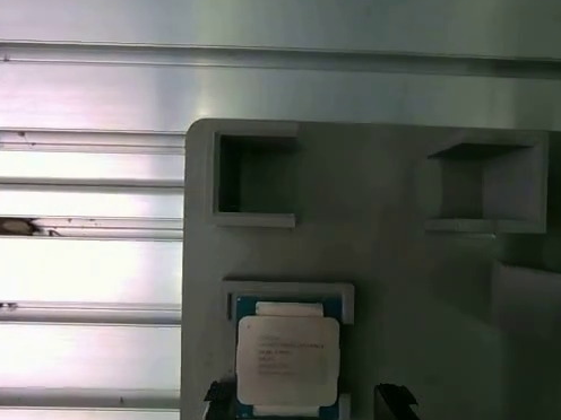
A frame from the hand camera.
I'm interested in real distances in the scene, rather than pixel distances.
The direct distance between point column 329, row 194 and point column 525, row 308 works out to 94mm.
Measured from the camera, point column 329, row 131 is 202mm away.
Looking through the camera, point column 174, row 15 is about 207mm away.
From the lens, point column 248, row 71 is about 207mm away.
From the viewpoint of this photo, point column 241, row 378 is 185mm away.
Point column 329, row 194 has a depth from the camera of 201mm.
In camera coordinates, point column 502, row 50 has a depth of 211mm.
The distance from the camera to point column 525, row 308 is 181mm.
